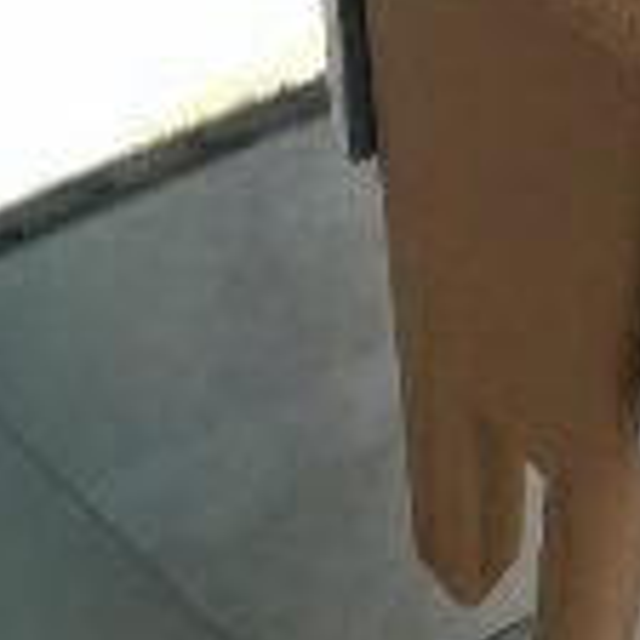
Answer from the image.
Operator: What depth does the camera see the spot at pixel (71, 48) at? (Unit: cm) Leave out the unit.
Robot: 62.0
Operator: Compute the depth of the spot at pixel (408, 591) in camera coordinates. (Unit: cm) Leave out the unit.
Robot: 41.4
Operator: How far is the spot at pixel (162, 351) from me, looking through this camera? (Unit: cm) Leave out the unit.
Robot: 39.9
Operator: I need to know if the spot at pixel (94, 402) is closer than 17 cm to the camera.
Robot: no
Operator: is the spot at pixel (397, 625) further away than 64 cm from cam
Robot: no
